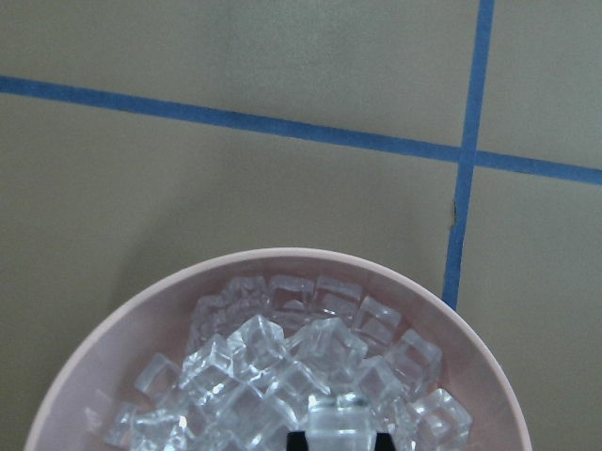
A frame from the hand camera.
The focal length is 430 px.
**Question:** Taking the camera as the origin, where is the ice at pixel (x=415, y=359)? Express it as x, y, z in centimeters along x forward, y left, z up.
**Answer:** 21.5, -5.6, -6.7

